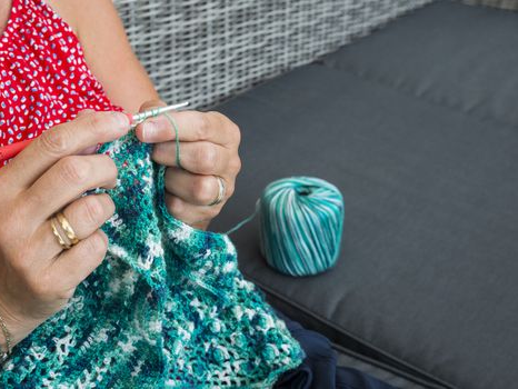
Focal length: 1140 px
1. Do you know how wide the ball of yarn is? A rough figure will do. Reply in plain English.
Something like 7 centimeters.
2. In this picture, how far from the camera is the ball of yarn? A rough figure will do. Reply in plain English.
Roughly 92 centimeters.
